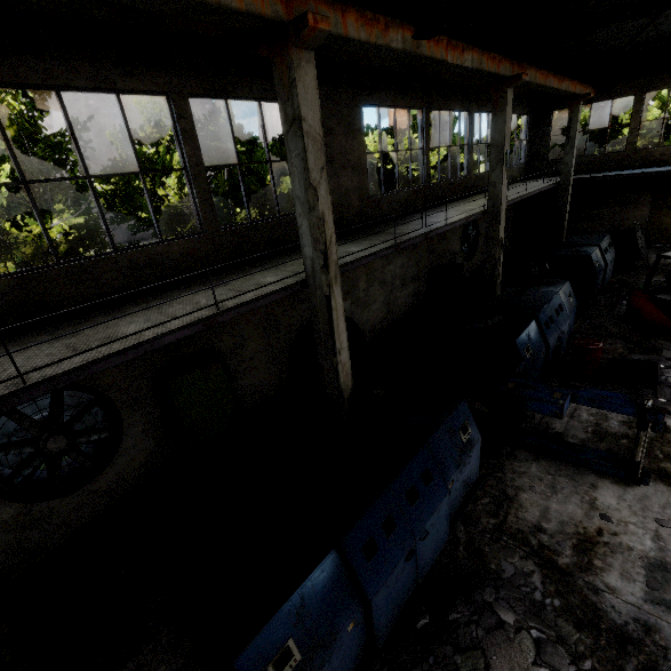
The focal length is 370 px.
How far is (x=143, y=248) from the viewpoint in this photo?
7.06 metres

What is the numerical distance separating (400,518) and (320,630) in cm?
163

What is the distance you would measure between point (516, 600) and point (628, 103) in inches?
1259

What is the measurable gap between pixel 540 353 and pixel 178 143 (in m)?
9.55

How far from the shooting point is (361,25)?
20.7 feet

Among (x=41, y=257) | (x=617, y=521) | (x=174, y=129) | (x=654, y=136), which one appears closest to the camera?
(x=617, y=521)

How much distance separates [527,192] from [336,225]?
10155 mm

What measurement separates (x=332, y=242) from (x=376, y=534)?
4.72m

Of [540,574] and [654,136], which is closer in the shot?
[540,574]

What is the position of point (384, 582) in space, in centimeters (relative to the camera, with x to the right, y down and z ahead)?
(61, 309, 455)

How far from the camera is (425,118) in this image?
44.7ft

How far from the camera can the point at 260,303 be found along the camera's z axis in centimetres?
645

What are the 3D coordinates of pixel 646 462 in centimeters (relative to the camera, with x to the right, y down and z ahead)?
(597, 244, 713)

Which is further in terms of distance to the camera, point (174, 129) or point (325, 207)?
point (174, 129)

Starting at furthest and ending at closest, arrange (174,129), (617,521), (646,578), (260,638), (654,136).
(654,136) > (174,129) > (617,521) > (646,578) > (260,638)

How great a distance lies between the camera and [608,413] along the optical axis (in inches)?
336

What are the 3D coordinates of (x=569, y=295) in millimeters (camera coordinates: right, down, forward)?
(7350, -1255, 11669)

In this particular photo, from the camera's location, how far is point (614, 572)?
5.37m

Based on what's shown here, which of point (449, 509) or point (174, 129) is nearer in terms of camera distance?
point (449, 509)

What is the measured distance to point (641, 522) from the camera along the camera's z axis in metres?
6.02

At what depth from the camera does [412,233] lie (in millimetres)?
10150

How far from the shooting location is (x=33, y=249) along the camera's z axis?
423 inches

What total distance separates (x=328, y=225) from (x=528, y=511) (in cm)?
614
